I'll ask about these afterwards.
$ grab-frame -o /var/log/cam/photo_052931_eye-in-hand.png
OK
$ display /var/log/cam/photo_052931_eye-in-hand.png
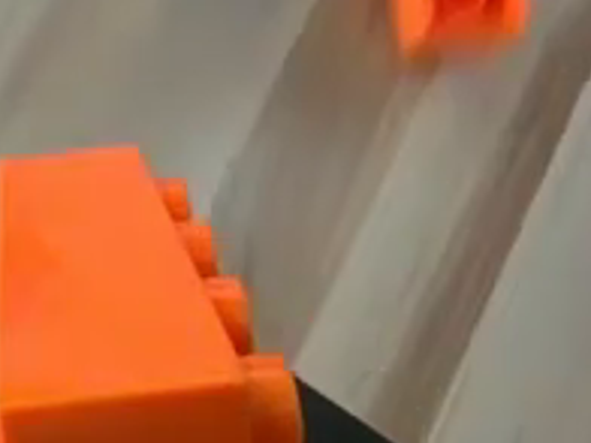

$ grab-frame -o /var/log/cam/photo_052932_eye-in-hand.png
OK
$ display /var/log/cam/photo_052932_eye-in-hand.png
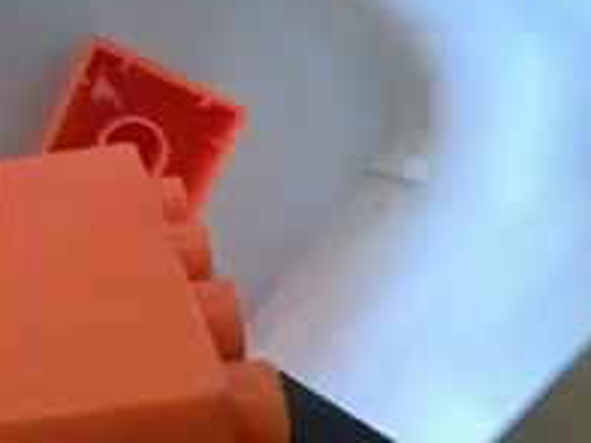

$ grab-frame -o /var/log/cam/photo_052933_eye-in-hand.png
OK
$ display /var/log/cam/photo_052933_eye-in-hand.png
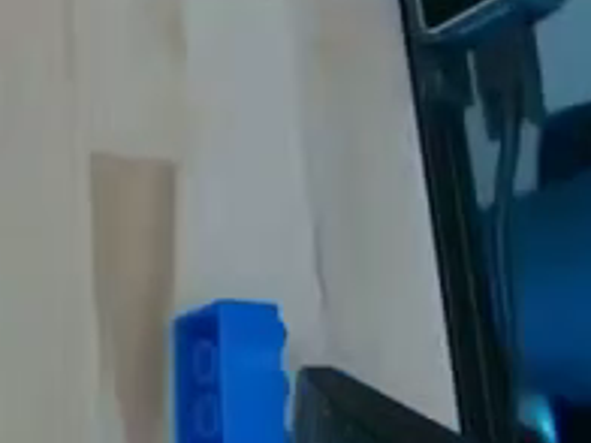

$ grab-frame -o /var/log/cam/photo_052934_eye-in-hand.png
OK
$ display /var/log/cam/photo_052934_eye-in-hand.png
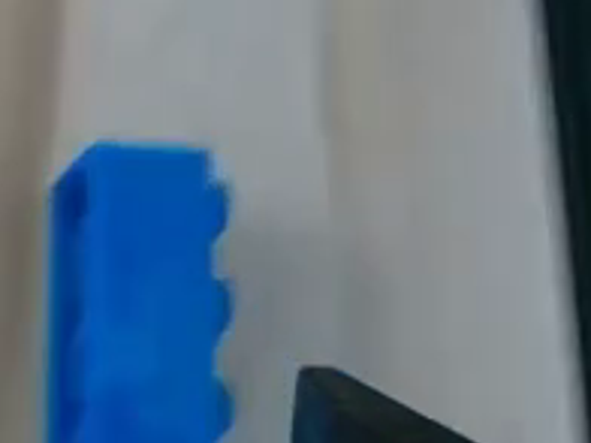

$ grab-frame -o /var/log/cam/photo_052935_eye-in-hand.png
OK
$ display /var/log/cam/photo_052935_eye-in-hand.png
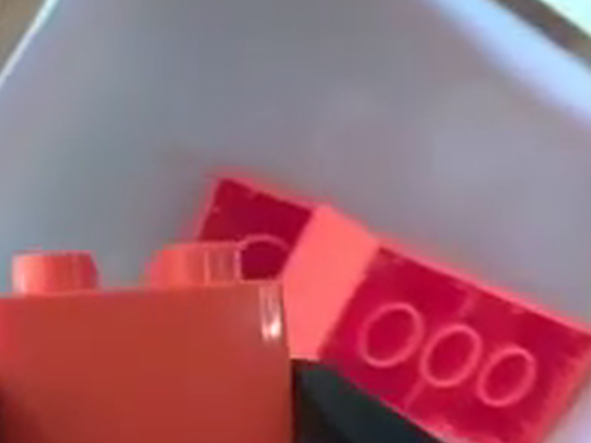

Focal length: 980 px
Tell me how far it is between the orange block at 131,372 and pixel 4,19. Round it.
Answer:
15 centimetres.
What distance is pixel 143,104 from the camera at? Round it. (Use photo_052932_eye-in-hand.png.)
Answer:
19 centimetres.
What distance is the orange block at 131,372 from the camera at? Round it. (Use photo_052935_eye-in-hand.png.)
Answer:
10 centimetres.
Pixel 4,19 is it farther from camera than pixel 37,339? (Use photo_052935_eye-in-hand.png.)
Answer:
Yes.
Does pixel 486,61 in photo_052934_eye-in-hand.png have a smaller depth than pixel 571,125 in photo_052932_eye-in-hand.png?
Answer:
No.
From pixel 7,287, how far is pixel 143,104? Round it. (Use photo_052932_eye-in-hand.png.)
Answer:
10 centimetres.
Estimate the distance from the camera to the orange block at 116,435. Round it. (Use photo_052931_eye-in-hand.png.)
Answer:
7 centimetres.
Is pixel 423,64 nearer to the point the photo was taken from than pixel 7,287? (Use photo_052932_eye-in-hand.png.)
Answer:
No.
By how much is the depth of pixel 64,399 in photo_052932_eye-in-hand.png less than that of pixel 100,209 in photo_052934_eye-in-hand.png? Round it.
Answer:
7 centimetres.
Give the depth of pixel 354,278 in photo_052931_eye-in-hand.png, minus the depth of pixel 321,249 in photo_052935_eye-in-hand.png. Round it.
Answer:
10 centimetres.
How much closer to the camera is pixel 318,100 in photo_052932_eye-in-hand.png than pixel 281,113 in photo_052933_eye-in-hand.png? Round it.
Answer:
15 centimetres.
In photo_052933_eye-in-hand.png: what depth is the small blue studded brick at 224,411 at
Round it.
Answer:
28 centimetres.
